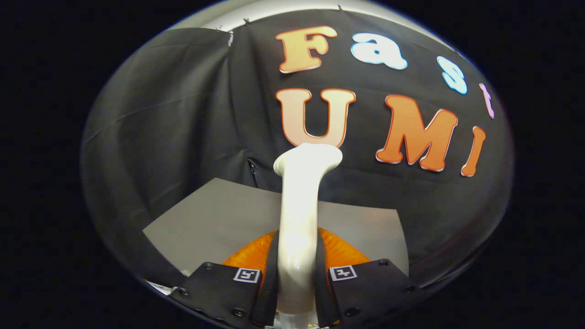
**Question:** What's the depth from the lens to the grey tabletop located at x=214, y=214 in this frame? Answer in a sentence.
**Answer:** It's 27.7 centimeters away.

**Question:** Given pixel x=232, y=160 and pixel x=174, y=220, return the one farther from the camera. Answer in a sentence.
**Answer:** Pixel x=232, y=160 is more distant.

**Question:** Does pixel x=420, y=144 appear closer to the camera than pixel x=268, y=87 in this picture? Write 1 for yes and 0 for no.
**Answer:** 1

